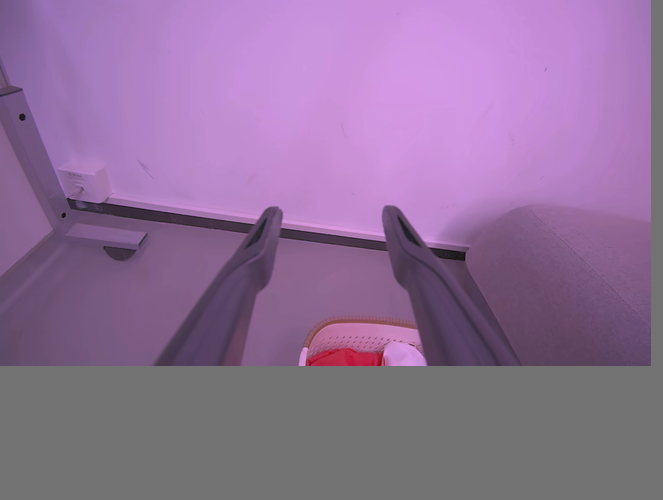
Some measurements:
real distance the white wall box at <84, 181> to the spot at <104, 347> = 39.7 cm
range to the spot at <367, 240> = 79.9 cm
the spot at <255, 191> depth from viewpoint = 68.1 cm
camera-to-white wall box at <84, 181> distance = 59.2 cm
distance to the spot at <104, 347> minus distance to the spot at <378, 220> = -31.4 cm
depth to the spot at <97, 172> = 59.8 cm
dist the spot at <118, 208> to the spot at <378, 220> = 74.9 cm
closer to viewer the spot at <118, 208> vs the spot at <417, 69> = the spot at <417, 69>
